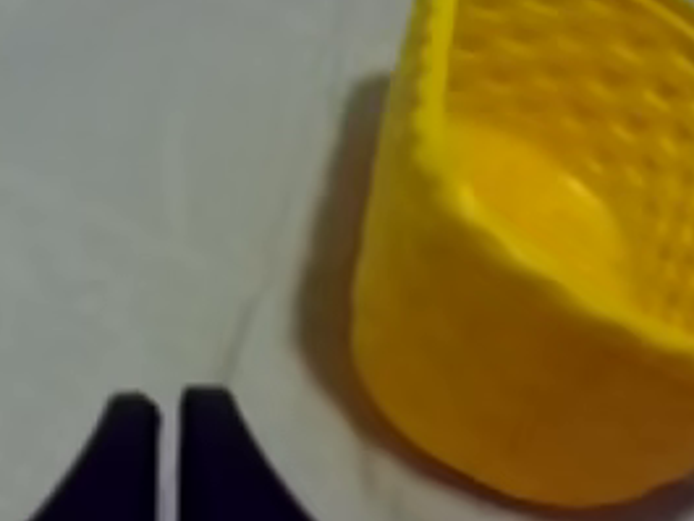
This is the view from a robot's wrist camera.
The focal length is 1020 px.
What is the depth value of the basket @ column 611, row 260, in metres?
~0.450 metres
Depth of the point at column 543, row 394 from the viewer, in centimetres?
~28.6 centimetres
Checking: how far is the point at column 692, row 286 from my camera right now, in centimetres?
~41.2 centimetres
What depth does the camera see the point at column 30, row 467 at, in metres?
~0.277 metres
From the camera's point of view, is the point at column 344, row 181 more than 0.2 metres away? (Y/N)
Y
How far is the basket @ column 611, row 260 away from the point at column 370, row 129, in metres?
~0.124 metres
